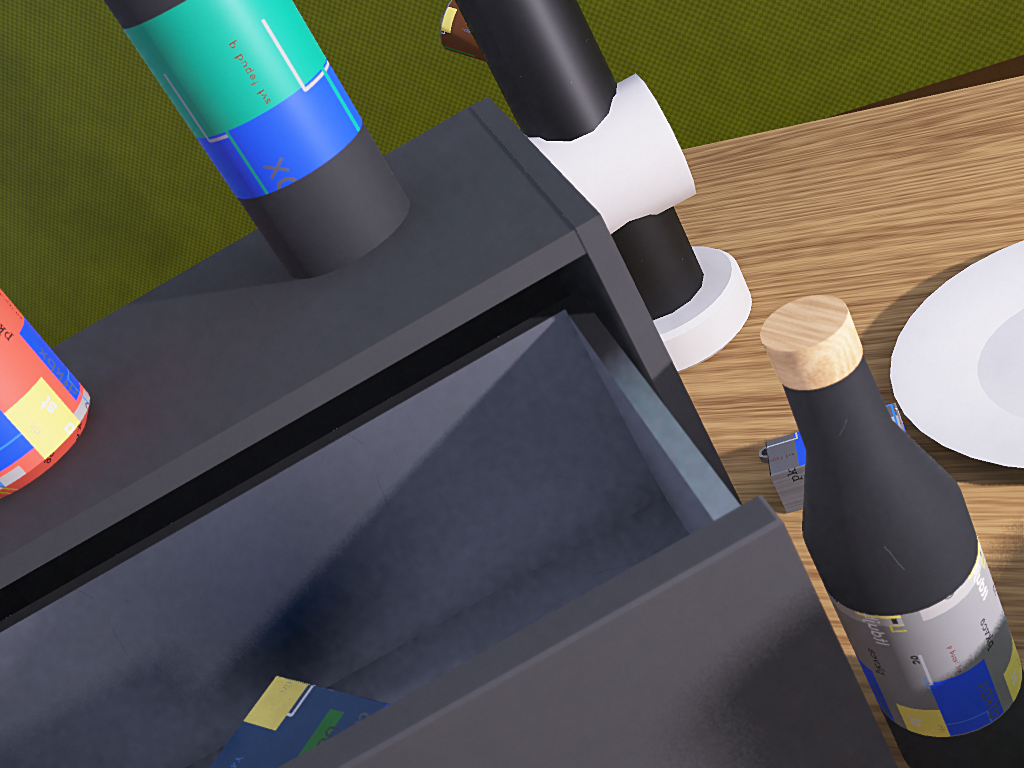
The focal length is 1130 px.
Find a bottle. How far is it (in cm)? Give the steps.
Position in the image: (897, 553)
Edges: (815, 566), (968, 513)
Size in pixels = √((968 - 815)² + (566 - 513)²) = 162 px
Actual size ≈ 5.8 cm
Distance = focal length × actual size / size in pixels = 1130 × 5.8 / 162 = 40.5 cm
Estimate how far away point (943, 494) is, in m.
0.41
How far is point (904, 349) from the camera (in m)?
0.69
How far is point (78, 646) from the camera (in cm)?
43.8
